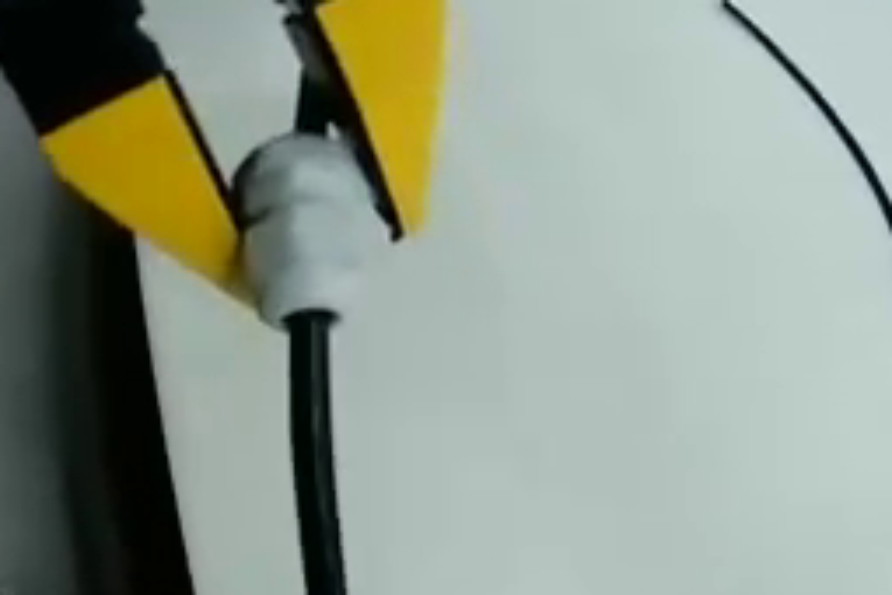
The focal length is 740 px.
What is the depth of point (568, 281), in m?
0.258
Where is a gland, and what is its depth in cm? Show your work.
Position in the image: (295, 225)
Opposite edges: (244, 238), (374, 213)
Size in pixels = √((374 - 244)² + (238 - 213)²) = 132 px
Real size ≈ 2.0 cm
Distance = focal length · real size / size in pixels = 740 · 2.0 / 132 = 11.2 cm
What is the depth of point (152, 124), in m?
0.098
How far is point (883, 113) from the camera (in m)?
0.381
